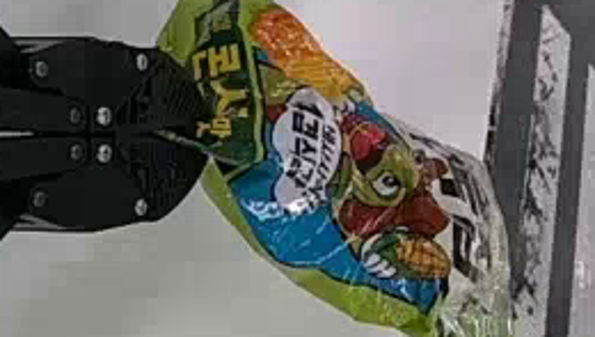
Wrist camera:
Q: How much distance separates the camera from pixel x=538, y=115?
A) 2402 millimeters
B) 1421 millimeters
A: A)
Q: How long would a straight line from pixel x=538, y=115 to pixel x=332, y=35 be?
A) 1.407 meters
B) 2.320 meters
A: B)
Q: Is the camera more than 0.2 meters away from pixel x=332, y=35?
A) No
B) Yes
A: B)
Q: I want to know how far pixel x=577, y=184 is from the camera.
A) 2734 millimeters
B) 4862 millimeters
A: A)
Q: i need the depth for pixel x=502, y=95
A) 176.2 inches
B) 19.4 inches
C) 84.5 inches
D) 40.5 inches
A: C)
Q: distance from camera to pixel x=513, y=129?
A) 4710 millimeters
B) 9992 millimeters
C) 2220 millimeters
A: C)
